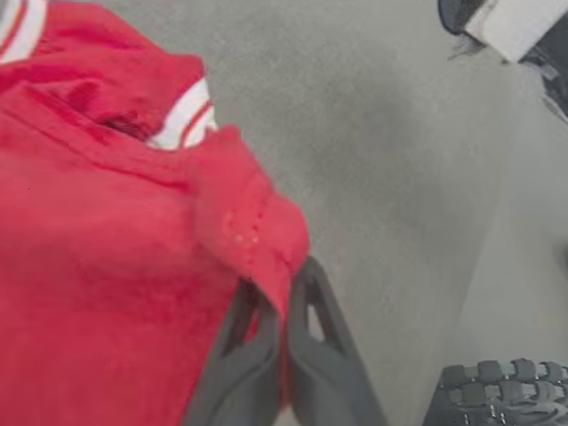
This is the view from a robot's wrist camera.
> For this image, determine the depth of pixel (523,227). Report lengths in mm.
1075 mm
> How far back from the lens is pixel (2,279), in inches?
7.2 in
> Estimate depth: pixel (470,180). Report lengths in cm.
36.9 cm
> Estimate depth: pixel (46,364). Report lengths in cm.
18.3 cm
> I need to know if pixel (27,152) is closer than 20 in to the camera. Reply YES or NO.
YES
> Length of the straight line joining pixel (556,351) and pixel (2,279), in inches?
38.4 in
